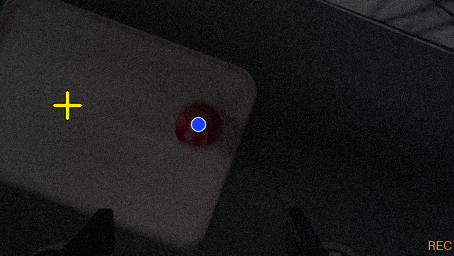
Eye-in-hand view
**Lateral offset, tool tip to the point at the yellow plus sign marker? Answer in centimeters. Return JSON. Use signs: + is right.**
{"right_cm": -20.6}

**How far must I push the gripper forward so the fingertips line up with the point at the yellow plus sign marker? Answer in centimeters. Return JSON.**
{"answer_cm": 27.2}

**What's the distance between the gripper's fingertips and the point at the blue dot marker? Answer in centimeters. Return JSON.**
{"answer_cm": 17.6}

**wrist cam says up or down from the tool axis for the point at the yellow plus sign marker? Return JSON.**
{"answer": "up"}

